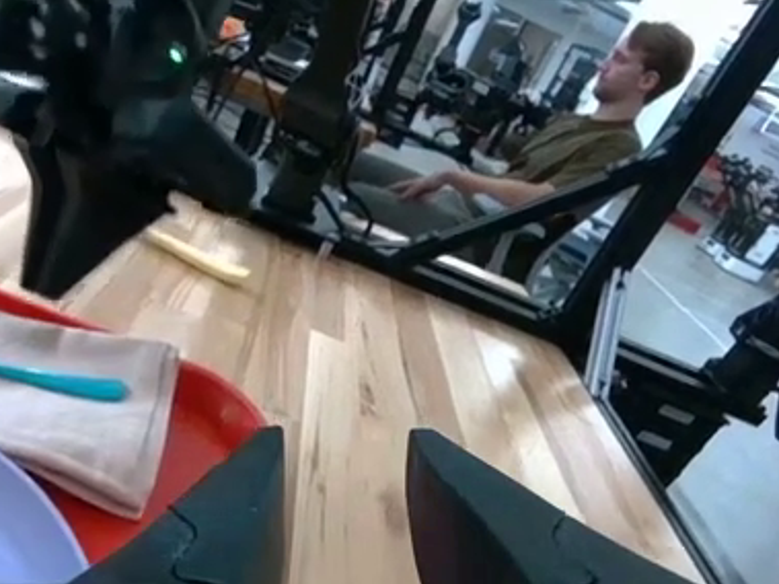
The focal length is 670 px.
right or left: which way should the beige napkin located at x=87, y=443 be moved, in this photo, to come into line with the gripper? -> Right.
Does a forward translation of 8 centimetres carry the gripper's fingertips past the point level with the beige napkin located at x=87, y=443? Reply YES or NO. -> NO.
